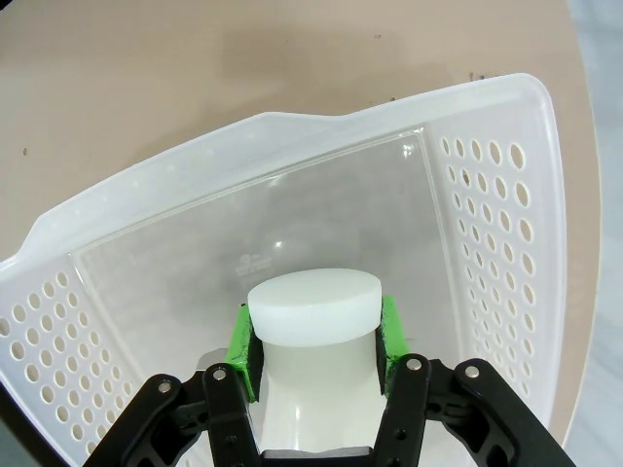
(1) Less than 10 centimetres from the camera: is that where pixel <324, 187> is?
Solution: No.
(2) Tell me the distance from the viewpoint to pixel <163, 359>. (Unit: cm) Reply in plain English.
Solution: Maybe 17.9 centimetres.
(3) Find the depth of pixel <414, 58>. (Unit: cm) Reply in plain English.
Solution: 13.9 centimetres, roughly.
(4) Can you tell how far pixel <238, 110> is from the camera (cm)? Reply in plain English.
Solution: Somewhere near 14.3 centimetres.
